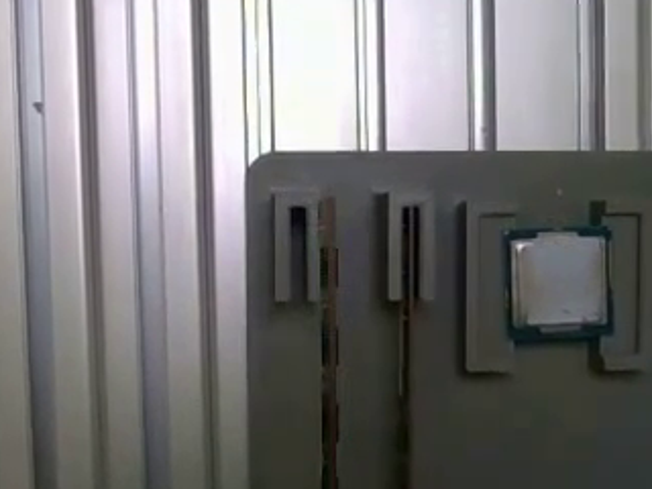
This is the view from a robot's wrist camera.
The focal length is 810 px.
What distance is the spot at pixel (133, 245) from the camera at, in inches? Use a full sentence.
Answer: From where the picture was taken, the spot at pixel (133, 245) is about 10.9 in away.
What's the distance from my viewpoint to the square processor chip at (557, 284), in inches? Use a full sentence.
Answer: The z-distance from the camera to the square processor chip at (557, 284) is 10.7 in.
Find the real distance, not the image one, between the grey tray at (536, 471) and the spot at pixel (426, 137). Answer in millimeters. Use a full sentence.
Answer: The estimated distance from the spot at pixel (426, 137) to the grey tray at (536, 471) is 122 mm.
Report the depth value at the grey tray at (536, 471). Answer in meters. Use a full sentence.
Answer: Along the camera's viewing axis, the grey tray at (536, 471) is 0.282 m out.
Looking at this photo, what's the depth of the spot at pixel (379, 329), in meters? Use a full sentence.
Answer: Seen from the camera, the spot at pixel (379, 329) lies at a depth of 0.276 m.
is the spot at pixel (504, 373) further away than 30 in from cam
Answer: No.
